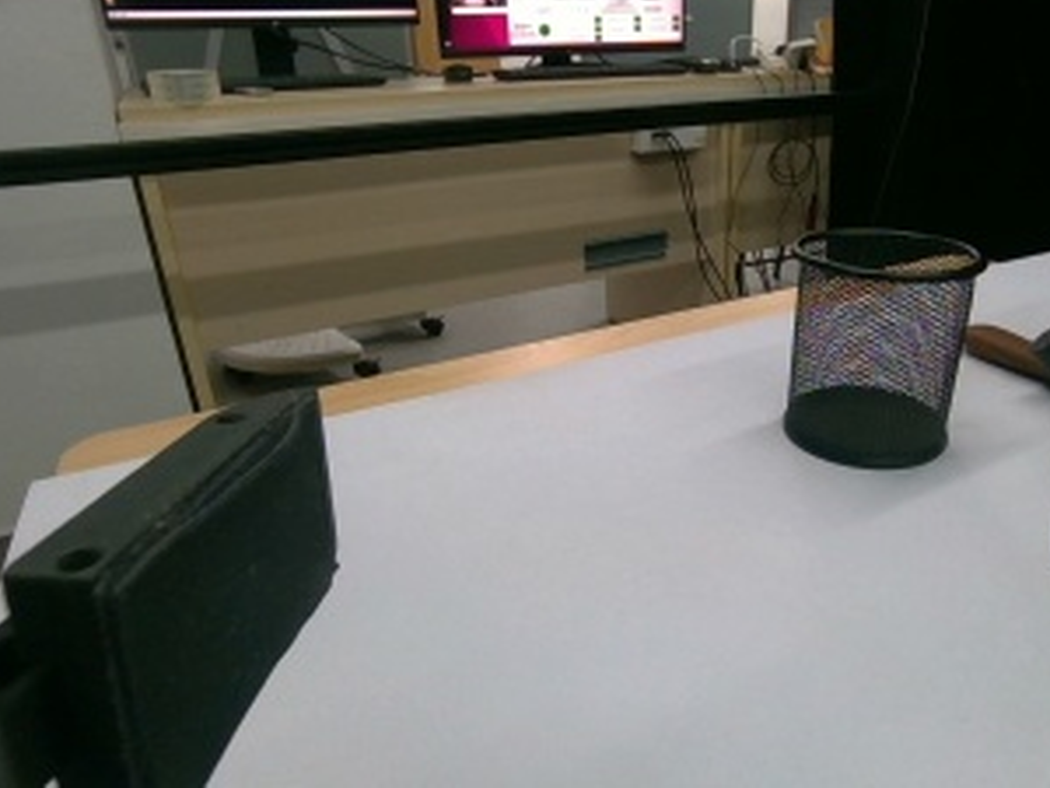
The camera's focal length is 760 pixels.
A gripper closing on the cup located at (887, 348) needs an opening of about 0.074 m.
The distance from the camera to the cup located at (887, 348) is 0.342 m.
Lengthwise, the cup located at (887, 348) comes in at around 0.125 m.
